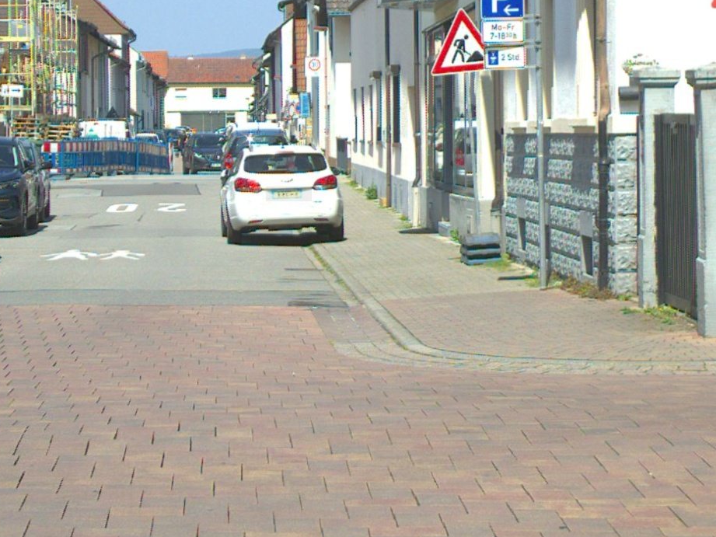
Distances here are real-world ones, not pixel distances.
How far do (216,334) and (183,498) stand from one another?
9813 mm

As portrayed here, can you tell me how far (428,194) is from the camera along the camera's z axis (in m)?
49.0

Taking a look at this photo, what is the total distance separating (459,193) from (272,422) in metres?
28.7

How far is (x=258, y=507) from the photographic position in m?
10.9

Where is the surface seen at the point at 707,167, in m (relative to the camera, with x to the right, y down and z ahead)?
(2.67, -0.77, 20.46)

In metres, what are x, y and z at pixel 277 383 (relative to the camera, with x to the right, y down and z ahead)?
(-0.48, 0.69, 16.03)

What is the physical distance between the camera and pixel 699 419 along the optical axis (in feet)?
44.9

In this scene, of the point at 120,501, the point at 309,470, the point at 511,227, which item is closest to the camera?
the point at 120,501

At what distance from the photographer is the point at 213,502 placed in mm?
10999

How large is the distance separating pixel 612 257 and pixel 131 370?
8.61 m

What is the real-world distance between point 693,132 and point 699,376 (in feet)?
15.2

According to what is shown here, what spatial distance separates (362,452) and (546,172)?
1712cm

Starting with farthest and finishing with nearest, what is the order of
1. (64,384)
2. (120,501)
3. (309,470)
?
(64,384) → (309,470) → (120,501)

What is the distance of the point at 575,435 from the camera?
42.7ft

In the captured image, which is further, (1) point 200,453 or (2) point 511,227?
(2) point 511,227

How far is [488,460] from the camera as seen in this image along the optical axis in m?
12.1

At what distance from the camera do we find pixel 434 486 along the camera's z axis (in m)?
11.4

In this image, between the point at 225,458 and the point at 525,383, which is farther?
the point at 525,383

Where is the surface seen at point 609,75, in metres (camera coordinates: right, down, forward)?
(2.36, -1.80, 25.01)

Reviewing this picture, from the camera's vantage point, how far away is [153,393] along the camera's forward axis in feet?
50.8

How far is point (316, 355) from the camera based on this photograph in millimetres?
18707

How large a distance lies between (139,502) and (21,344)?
863 centimetres

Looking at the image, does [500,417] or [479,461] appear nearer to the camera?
[479,461]
